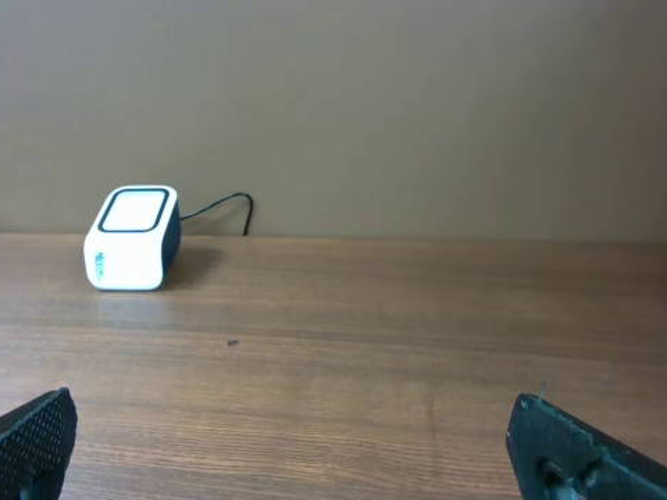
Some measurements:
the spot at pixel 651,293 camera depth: 51.1 cm
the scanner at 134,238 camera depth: 47.8 cm
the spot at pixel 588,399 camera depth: 36.5 cm
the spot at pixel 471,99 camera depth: 55.5 cm
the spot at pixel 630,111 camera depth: 56.0 cm
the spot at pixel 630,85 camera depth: 54.6 cm
